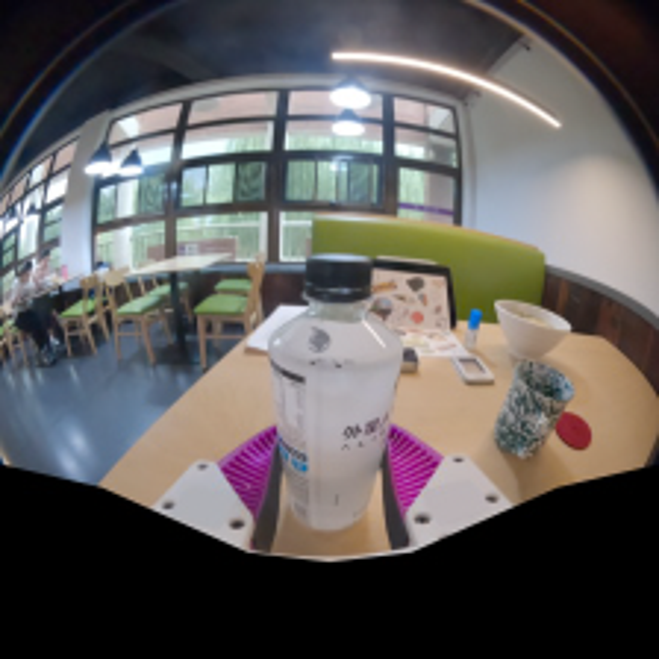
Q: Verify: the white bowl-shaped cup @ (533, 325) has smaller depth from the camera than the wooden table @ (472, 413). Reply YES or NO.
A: NO
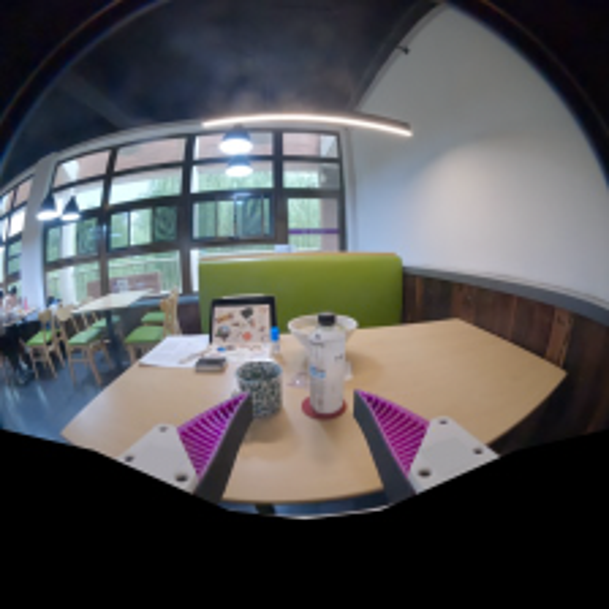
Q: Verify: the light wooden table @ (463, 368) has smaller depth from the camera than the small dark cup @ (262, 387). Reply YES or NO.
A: NO
